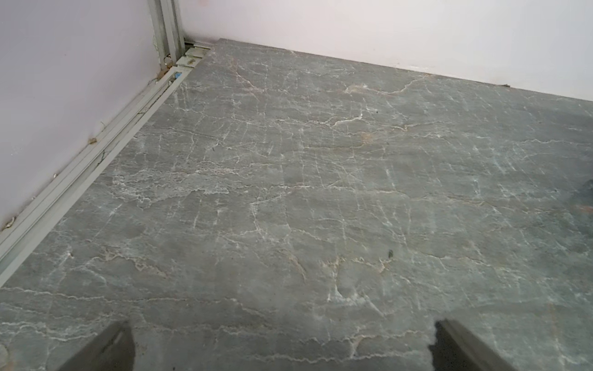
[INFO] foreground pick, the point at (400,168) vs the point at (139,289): the point at (139,289)
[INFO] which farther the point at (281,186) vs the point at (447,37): the point at (447,37)
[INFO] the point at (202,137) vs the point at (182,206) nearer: the point at (182,206)
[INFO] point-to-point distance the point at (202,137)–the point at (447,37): 0.327 meters
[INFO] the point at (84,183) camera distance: 0.243 meters
